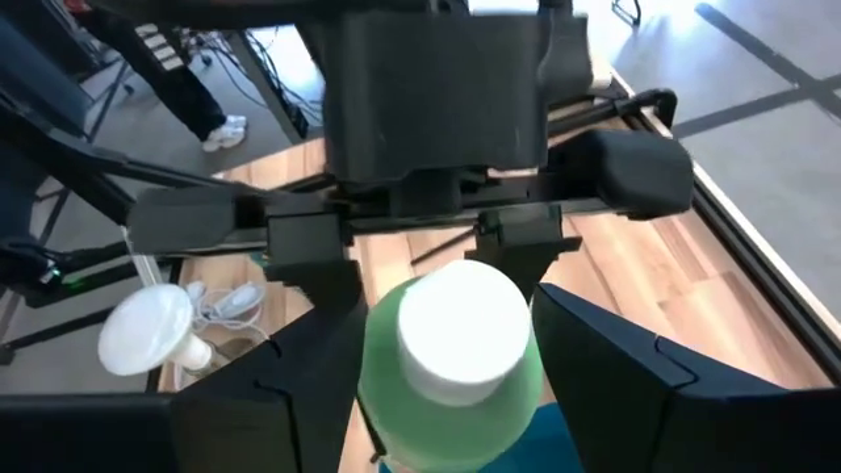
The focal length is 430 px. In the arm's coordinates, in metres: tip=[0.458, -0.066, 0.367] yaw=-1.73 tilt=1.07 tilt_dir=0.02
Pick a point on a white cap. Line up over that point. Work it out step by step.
White cap: pixel (463, 315)
Spot straight below the gripper: (459, 305)
Error right in the picture ≈ 0.005 m
Error up in the picture ≈ -0.012 m
Picture right, in the arm's axes = (cos(yaw), sin(yaw)) = (cos(-1.73), sin(-1.73)) = (-0.159, -0.987)
Picture up, in the arm's axes = (-sin(yaw), cos(yaw)) = (0.987, -0.159)
Move = error right × picture right + error up × picture up = 0.005 × (-0.159, -0.987) + (-0.012) × (0.987, -0.159) = (-0.013, -0.003) m
Goal = tip + move = (0.458, -0.066) + (-0.013, -0.003) = (0.445, -0.069) m
Distance to move = √((-0.013)² + (-0.003)²) = 0.013 m
Lined up before moving (within 0.02 m)? 0.013 < 0.02, so yes
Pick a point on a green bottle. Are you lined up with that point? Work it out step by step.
Green bottle: pixel (451, 380)
Spot straight below the gripper: (459, 305)
Error right in the picture ≈ 0.001 m
Error up in the picture ≈ -0.024 m
Picture right, in the arm's axes = (cos(yaw), sin(yaw)) = (cos(-1.73), sin(-1.73)) = (-0.159, -0.987)
Picture up, in the arm's axes = (-sin(yaw), cos(yaw)) = (0.987, -0.159)
Move = error right × picture right + error up × picture up = 0.001 × (-0.159, -0.987) + (-0.024) × (0.987, -0.159) = (-0.024, 0.003) m
Goal = tip + move = (0.458, -0.066) + (-0.024, 0.003) = (0.434, -0.063) m
Distance to move = √((-0.024)² + 0.003²) = 0.024 m
Lined up (within 0.02 m)? 0.024 ≥ 0.02, so no
